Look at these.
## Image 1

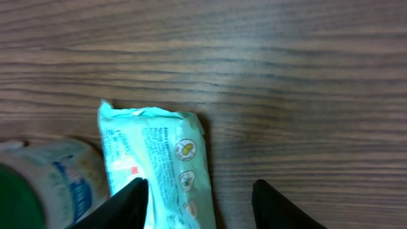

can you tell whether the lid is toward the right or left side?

left

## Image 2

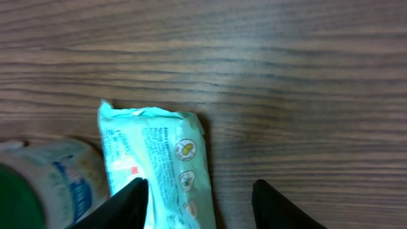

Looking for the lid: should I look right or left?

left

